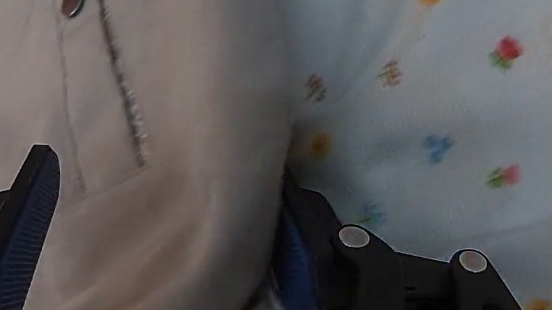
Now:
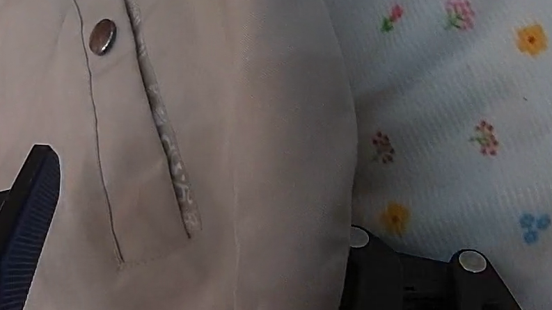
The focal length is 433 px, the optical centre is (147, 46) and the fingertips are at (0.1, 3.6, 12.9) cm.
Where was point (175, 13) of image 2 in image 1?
out of view
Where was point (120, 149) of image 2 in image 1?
[84, 96]
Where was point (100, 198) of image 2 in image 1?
[66, 139]
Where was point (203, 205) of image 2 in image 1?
[156, 139]
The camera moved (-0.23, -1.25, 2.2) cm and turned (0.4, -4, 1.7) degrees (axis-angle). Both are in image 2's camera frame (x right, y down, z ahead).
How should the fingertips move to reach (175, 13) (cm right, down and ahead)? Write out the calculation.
Match in image 1: out of view, so can't triangulate
Depth ~ 13.9 cm
Right of the camera = (x - centre x) * depth / focal length = (175 - 147) * 13.9 / 433 = 0.9 cm
Down from the camera = (y - centre y) * depth / focal length = (13 - 46) * 13.9 / 433 = -1.1 cm
Offset = (right, down, depth) - fingertips = (0.9, -1.1, 13.9) - (0.1, 3.6, 12.9) = (0.8, -4.7, 1.0) cm
If I closed now, would that point be between the fingertips? no
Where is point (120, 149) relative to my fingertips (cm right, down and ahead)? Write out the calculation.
Match in image 1: (84, 96)
Lens distortion: small
Corrected for the turn = (84, 96) rotated by (-0.4, 4, -1.7) degrees = (116, 100)
Parallax in y = 100 - 149 = -49 px
Pixels from centre = 100 - 46 = 54 px
Depth = (focal length * move down - pixels from centre * move ahead) / parallax = (433 * (-1.25) - 54 * 2.2) / (-49) = (-541.25 - 118.8) / (-49) = -660.05 / (-49) = 13.5 cm
Right of the camera = (x - centre x) * depth / focal length = (120 - 147) * 13.5 / 433 = -0.8 cm
Down from the camera = (y - centre y) * depth / focal length = (149 - 46) * 13.5 / 433 = 3.2 cm
Offset = (right, down, depth) - fingertips = (-0.8, 3.2, 13.5) - (0.1, 3.6, 12.9) = (-0.9, -0.4, 0.6) cm
If I closed now, would that point be between the fingertips? maybe
